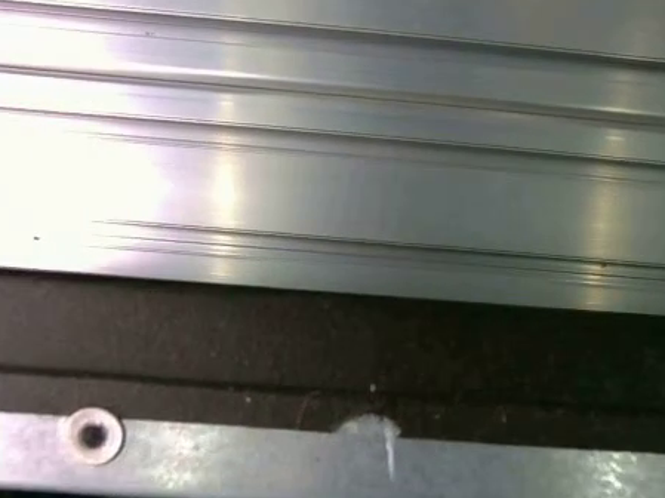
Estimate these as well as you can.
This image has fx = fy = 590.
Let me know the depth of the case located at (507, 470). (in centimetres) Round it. Roughly 5cm from the viewpoint.
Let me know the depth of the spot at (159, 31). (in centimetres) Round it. Roughly 22cm from the viewpoint.
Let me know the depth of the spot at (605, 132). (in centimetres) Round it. Roughly 21cm from the viewpoint.
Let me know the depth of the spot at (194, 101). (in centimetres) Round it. Roughly 22cm from the viewpoint.
